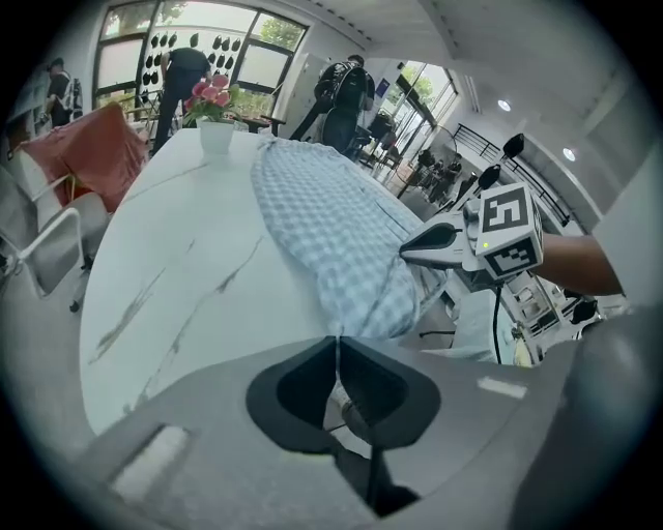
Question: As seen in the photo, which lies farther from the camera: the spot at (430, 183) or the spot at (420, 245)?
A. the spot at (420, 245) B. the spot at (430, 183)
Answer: B

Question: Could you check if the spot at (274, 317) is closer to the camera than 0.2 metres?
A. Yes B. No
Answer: A

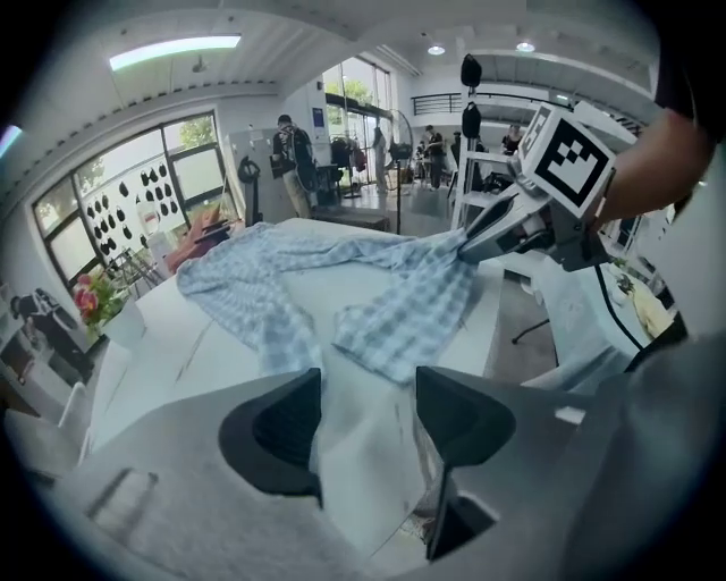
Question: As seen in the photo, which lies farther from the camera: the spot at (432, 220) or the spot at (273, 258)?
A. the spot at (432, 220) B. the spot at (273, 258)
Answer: A

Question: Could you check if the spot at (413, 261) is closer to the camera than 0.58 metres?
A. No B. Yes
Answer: B

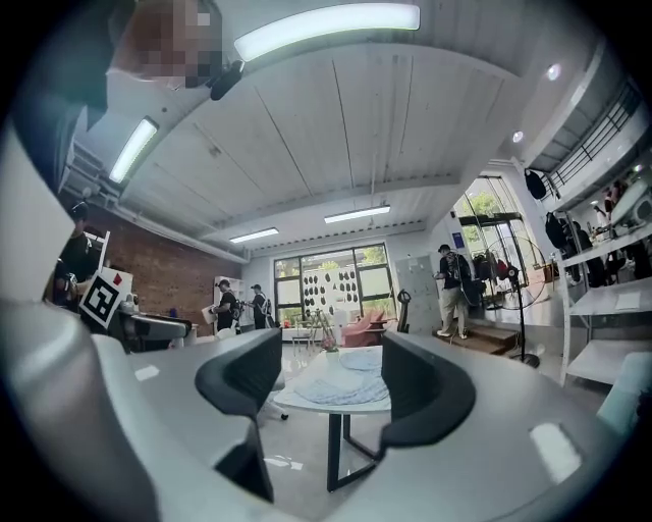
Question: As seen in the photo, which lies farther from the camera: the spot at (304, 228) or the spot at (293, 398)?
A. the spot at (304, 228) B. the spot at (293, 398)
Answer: A

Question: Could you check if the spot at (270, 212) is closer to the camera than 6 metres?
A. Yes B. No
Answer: A

